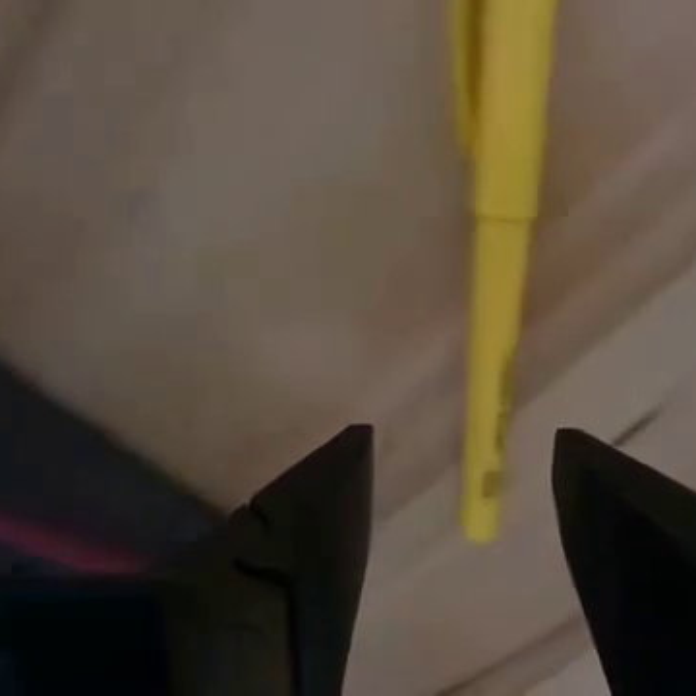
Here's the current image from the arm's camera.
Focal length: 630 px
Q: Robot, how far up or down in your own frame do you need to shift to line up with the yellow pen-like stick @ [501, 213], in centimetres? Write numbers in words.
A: up four centimetres
